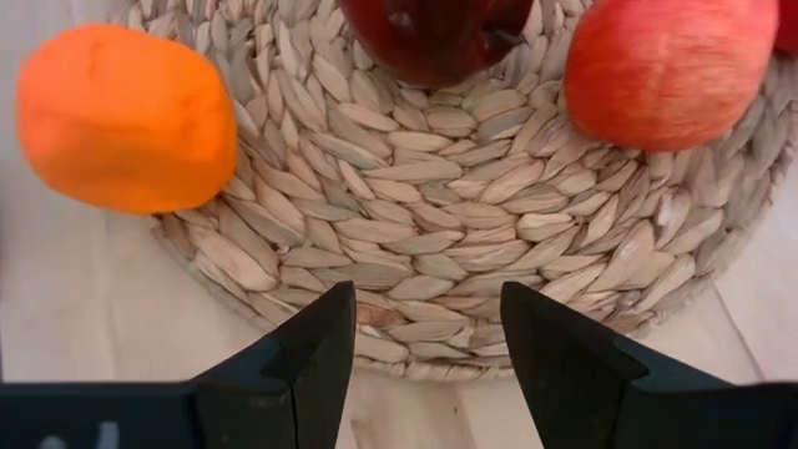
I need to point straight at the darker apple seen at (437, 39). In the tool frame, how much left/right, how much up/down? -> 0.5cm right; 6.9cm up.
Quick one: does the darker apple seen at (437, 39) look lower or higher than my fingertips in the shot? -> Higher.
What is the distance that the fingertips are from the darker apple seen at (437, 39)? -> 10.4cm.
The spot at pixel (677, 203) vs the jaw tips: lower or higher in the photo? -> Higher.
